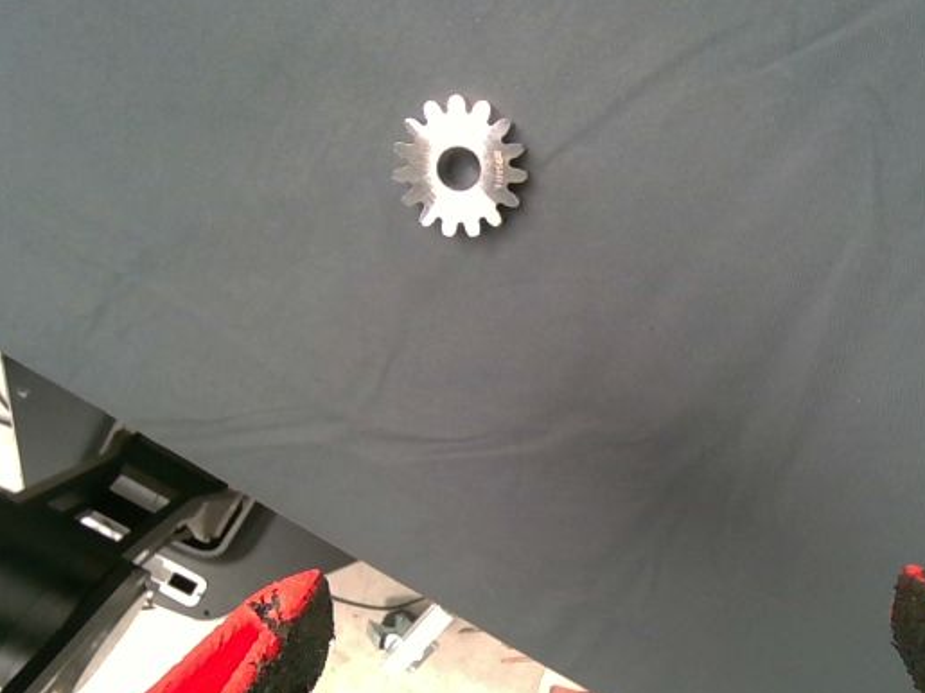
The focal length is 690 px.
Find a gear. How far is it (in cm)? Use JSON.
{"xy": [455, 130], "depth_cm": 26.7}
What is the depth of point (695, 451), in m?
0.331
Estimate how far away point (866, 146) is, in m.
0.275
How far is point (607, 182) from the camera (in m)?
0.281
